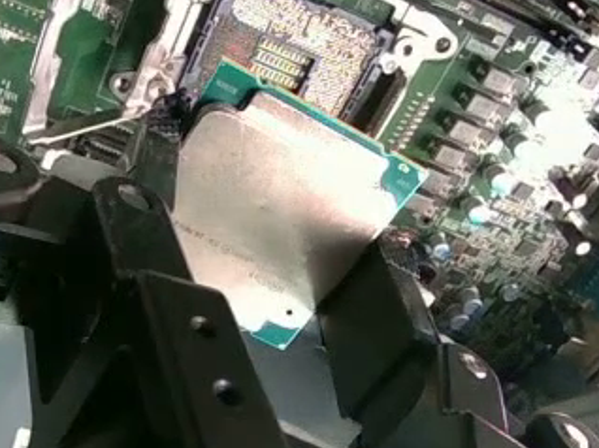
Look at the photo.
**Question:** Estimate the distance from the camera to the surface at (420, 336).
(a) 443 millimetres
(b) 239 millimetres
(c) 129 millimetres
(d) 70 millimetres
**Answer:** c

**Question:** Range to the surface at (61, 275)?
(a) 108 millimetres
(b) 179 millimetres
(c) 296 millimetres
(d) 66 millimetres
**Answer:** a

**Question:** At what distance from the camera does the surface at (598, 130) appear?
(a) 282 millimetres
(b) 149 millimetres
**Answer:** a

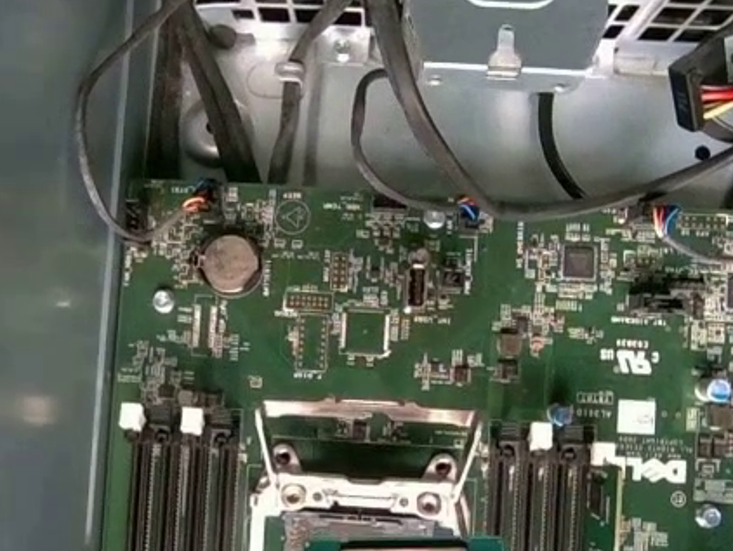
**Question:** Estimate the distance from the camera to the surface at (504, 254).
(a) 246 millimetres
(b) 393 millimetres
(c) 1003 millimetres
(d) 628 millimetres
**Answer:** a

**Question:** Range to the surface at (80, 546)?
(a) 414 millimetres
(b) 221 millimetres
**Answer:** b

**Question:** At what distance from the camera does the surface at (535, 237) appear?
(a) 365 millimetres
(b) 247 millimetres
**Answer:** b

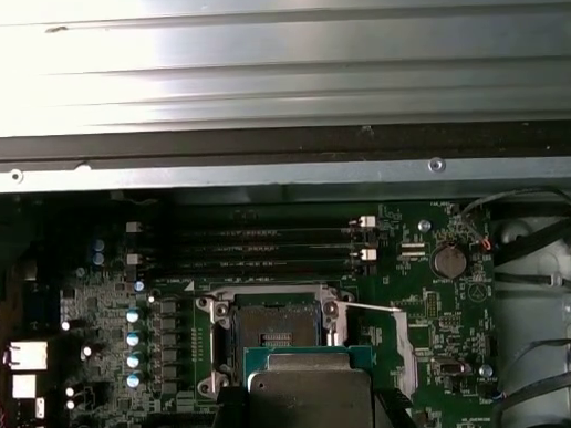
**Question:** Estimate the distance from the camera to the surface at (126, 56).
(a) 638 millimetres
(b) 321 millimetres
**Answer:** b

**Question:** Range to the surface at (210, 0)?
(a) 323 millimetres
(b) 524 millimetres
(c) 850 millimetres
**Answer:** a

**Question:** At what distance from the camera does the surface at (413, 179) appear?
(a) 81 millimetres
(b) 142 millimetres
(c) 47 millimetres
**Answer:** b

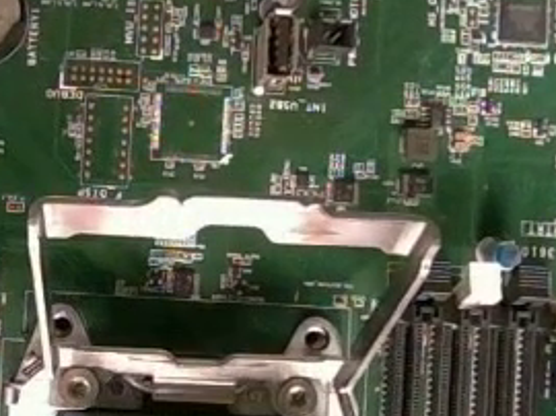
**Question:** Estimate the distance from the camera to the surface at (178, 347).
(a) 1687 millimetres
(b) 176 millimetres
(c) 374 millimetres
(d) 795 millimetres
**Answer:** b

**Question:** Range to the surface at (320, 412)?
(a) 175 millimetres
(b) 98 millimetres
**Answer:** a

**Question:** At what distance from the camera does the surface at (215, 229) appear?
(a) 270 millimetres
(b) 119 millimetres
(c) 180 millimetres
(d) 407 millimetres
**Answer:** c

